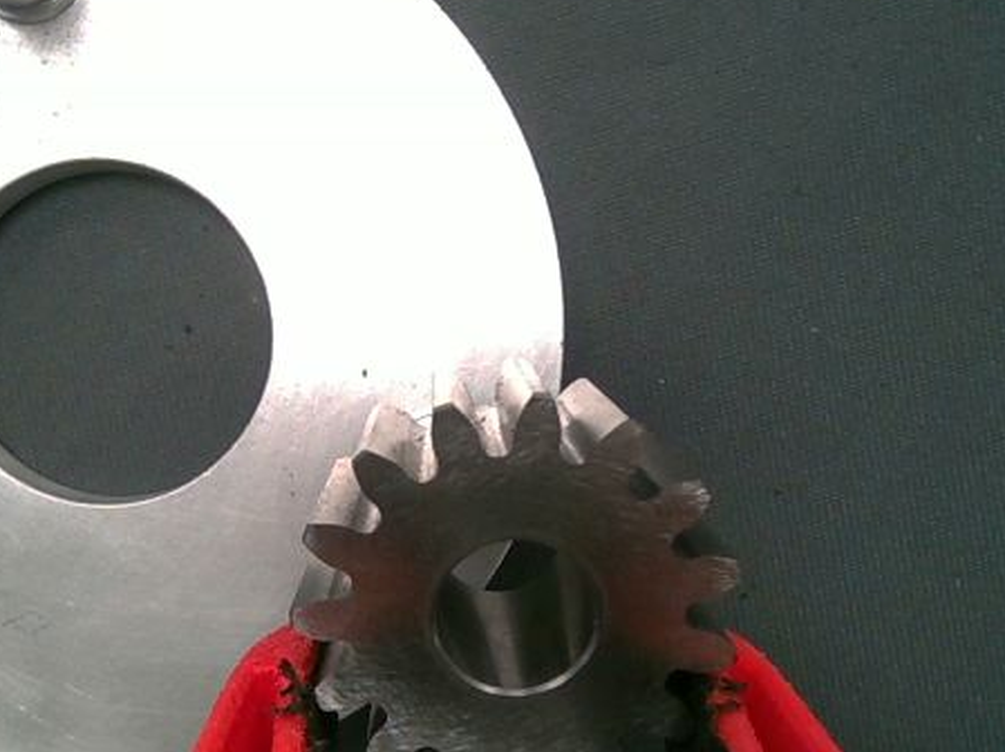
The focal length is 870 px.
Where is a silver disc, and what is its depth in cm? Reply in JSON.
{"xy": [242, 52], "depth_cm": 11.6}
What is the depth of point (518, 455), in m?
0.076
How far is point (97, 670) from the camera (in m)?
0.132
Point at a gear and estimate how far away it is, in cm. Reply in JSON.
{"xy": [580, 594], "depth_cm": 8.1}
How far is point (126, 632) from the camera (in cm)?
13.1
